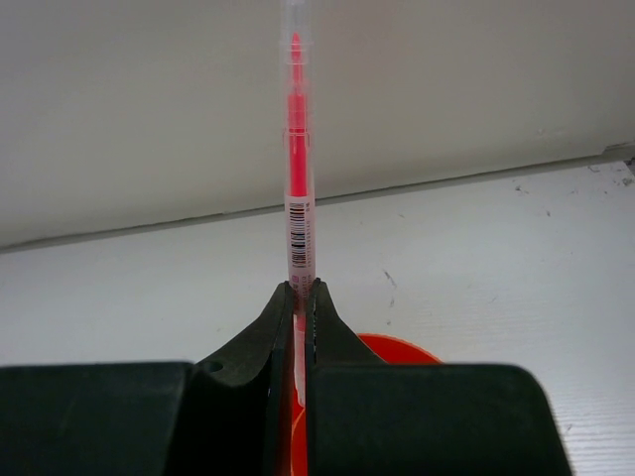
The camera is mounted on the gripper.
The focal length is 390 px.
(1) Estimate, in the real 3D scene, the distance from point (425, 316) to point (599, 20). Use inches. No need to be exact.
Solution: Looks like 12in.
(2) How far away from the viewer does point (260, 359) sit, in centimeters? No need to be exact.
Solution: It's 8cm away.
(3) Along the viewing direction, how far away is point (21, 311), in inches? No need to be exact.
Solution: I'd say 20in.
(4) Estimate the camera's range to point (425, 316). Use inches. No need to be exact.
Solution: 14in from the camera.
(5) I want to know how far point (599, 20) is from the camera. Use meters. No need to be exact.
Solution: The depth is 0.34m.
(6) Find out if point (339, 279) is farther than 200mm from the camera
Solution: yes
